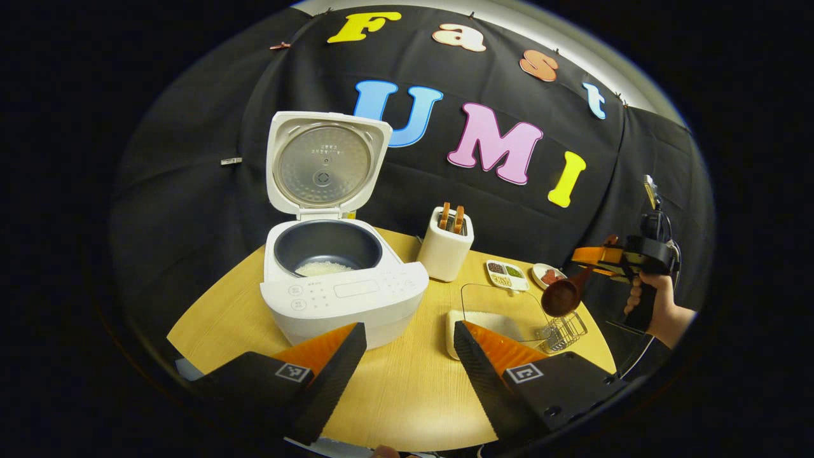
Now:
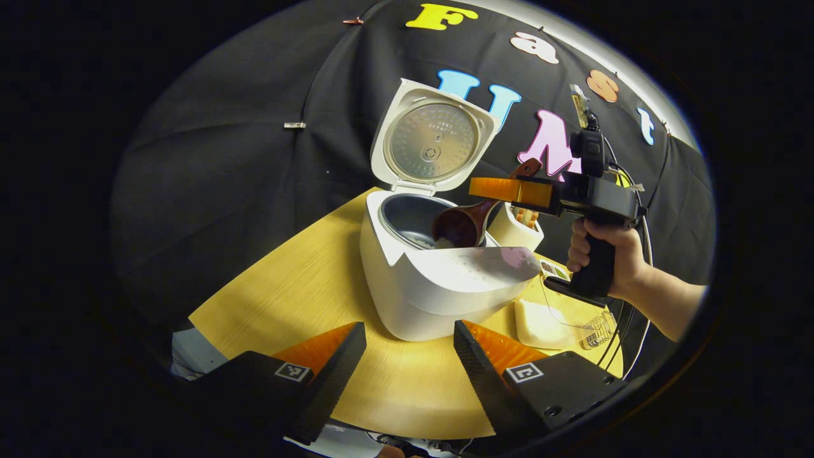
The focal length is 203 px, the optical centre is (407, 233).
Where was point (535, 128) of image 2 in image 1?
[463, 124]
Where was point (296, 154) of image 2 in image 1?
[238, 188]
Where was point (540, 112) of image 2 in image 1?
[466, 105]
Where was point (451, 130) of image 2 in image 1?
[337, 150]
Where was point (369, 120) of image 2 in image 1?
hidden
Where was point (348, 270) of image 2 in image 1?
hidden
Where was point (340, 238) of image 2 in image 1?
hidden
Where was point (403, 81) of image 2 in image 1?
[276, 116]
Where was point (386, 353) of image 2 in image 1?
hidden
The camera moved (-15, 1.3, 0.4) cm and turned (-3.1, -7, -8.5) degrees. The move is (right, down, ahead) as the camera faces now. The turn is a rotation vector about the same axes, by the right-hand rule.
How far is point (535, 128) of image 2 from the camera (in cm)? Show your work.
In image 1: (463, 124)
Lens distortion: too large to triangulate
Depth ≈ 56.4 cm
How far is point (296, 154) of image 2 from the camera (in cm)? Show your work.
In image 1: (238, 188)
Lens distortion: too large to triangulate
Depth ≈ 71.1 cm
